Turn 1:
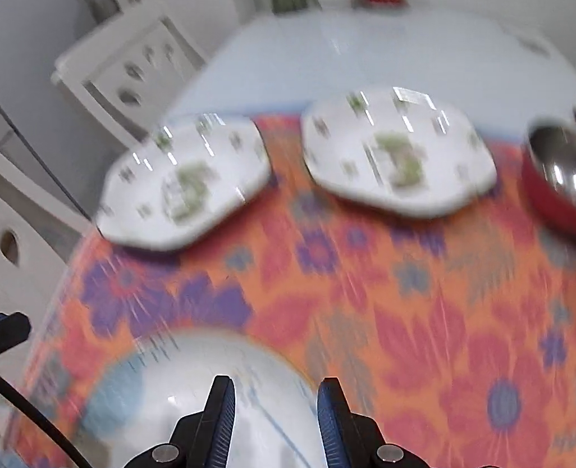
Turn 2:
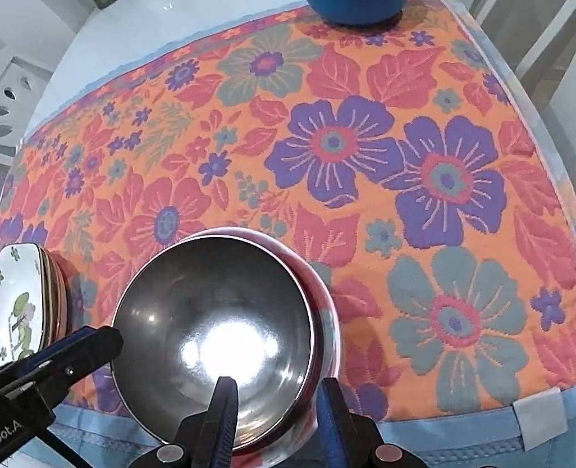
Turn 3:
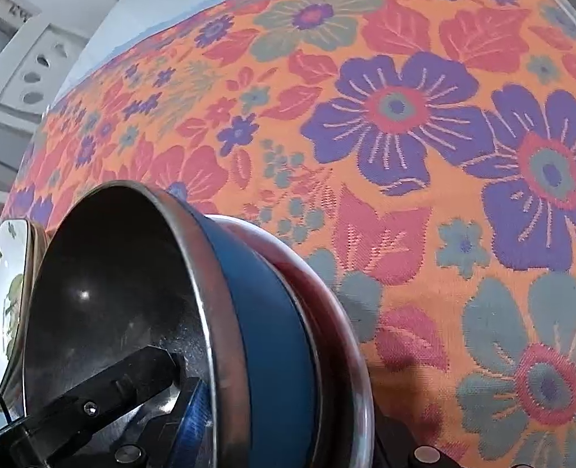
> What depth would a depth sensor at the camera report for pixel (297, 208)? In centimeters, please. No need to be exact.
19
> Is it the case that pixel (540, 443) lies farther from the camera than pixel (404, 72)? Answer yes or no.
No.
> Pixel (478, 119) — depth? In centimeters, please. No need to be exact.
17
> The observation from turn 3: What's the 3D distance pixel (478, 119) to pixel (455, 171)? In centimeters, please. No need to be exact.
4
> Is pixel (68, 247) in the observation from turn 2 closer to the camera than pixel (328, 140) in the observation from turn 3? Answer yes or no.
No.
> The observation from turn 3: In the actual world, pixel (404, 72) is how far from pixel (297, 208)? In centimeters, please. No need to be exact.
12
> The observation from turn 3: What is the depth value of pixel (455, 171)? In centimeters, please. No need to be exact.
16
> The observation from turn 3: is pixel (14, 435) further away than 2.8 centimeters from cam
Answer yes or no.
Yes.
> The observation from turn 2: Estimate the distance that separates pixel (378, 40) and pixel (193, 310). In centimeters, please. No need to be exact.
33
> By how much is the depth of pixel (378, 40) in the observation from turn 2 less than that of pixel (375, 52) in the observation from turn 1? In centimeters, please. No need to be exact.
21
